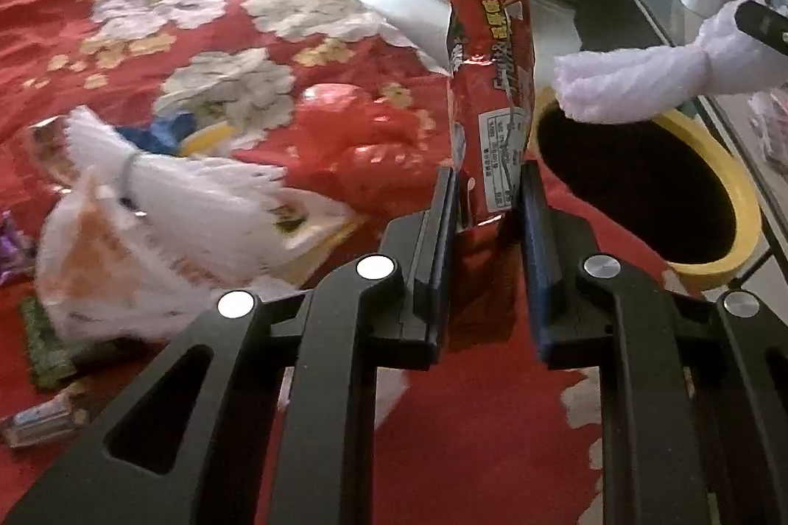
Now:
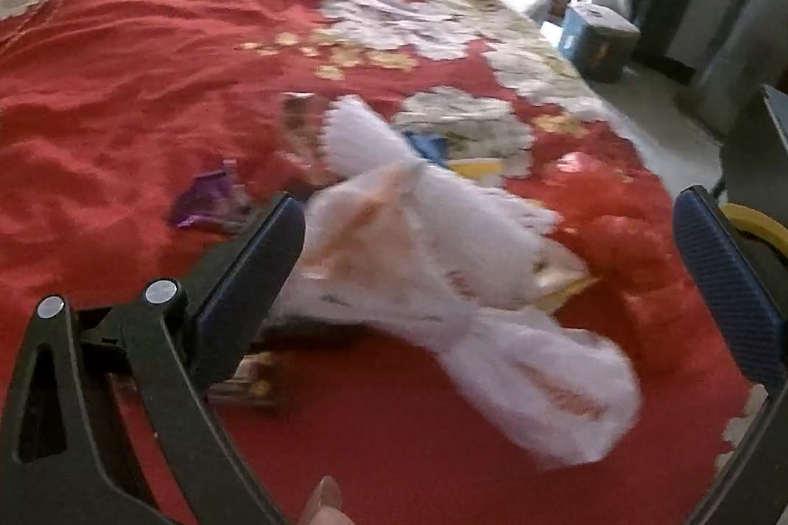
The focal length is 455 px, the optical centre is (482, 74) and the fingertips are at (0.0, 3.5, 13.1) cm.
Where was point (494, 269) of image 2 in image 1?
[216, 247]
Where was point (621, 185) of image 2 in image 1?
[371, 108]
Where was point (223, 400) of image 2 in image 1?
[52, 438]
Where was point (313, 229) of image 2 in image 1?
[45, 257]
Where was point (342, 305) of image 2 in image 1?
[96, 321]
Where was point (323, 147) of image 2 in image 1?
[74, 166]
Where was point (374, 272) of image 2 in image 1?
[102, 283]
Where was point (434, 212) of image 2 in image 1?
[149, 204]
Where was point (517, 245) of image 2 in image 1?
[232, 215]
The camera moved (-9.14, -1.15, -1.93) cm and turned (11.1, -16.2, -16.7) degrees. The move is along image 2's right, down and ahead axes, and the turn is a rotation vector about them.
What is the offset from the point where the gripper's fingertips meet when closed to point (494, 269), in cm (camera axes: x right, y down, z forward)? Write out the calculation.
Same point in image 1: (216, 247)
Lens distortion: too large to triangulate
Depth by eye: about 19.3 cm
Right of the camera: about 0.5 cm
Down from the camera: about 8.9 cm
From the fingertips = (right, down, depth) - fingertips = (0.5, 8.9, 19.3) - (0.0, 3.5, 13.1) = (0.5, 5.4, 6.2) cm
Is that point where the fingertips would close? no
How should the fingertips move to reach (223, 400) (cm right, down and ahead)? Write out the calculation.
Same point in image 1: (52, 438)
Lens distortion: too large to triangulate
Depth by eye: about 12.7 cm
Right of the camera: about -10.6 cm
Down from the camera: about 13.4 cm
From the fingertips = (right, down, depth) - fingertips = (-10.6, 13.4, 12.7) - (0.0, 3.5, 13.1) = (-10.6, 9.9, -0.4) cm
Is that point where the fingertips would close? no
